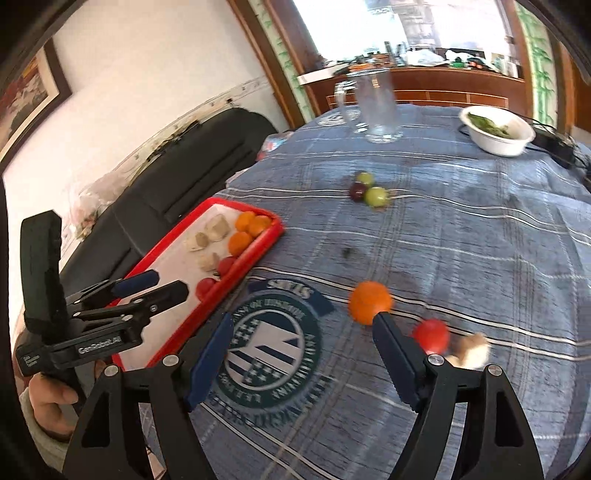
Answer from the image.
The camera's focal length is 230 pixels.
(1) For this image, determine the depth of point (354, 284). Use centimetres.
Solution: Around 21.7 centimetres
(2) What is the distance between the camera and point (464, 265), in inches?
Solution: Around 7.1 inches
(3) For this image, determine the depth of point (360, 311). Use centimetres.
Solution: Around 16.8 centimetres
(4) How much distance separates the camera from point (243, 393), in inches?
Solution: Around 6.9 inches
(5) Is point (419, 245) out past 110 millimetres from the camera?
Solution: Yes
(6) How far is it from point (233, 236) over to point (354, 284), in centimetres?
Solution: Around 16.1 centimetres
